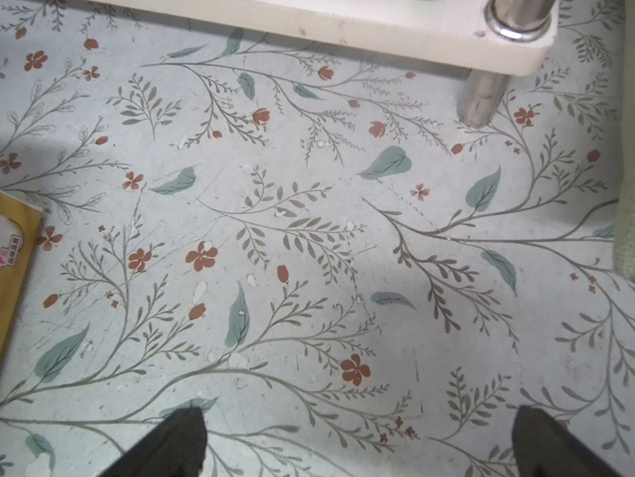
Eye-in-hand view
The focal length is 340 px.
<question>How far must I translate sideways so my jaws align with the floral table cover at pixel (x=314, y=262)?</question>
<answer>1.0 in to the left</answer>
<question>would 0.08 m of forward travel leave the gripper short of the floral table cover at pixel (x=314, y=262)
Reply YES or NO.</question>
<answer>YES</answer>
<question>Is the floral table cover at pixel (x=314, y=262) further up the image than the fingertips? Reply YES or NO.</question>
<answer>YES</answer>
